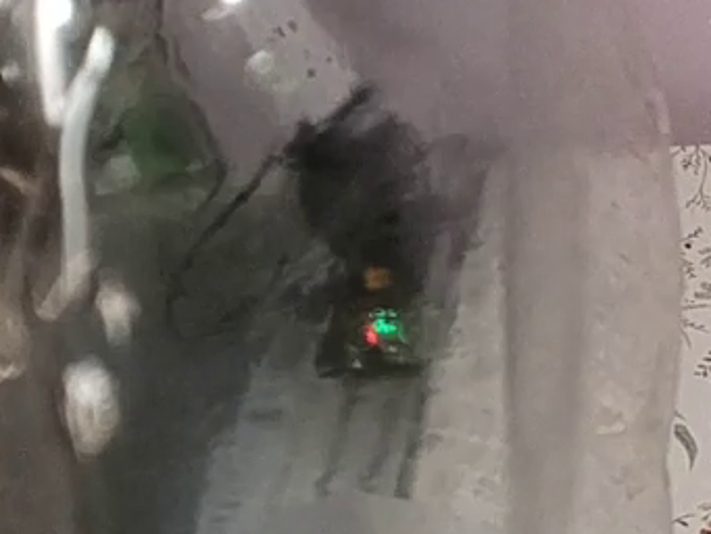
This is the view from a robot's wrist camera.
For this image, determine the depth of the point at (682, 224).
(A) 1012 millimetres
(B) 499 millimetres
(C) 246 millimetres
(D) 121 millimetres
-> (B) 499 millimetres
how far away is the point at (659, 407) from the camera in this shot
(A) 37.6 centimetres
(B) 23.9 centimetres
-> (A) 37.6 centimetres
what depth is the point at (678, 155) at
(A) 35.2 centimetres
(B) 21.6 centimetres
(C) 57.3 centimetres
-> (C) 57.3 centimetres
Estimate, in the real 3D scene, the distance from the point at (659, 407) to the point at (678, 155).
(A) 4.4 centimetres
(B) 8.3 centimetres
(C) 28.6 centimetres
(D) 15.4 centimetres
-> (C) 28.6 centimetres
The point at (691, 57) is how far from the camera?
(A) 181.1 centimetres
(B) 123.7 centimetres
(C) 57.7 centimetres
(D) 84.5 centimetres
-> (C) 57.7 centimetres
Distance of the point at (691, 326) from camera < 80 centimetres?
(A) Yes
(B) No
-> (A) Yes
